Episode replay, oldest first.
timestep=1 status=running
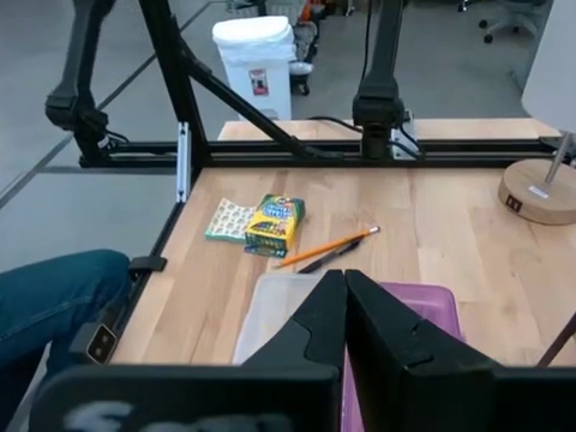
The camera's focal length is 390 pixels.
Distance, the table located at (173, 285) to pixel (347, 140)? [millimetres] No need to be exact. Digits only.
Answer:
449
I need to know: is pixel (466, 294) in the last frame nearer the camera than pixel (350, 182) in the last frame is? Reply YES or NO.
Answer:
YES
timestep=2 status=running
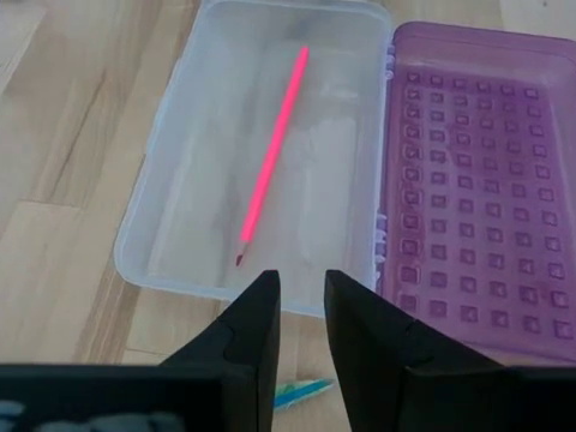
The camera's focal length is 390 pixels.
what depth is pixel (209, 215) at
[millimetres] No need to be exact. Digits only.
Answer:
239
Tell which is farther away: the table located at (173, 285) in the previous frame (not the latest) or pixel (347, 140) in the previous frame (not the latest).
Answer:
pixel (347, 140) in the previous frame (not the latest)
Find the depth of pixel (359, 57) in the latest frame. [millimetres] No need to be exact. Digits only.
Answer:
296
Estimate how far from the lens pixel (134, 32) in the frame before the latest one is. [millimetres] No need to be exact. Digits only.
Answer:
3901
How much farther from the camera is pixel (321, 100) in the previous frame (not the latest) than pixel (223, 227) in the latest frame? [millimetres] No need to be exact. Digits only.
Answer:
2340
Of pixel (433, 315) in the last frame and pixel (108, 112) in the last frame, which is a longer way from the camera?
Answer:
pixel (108, 112) in the last frame
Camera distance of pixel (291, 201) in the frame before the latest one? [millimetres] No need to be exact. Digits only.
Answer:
670
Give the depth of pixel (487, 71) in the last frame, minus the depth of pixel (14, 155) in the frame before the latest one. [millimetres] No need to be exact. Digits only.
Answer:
-2277
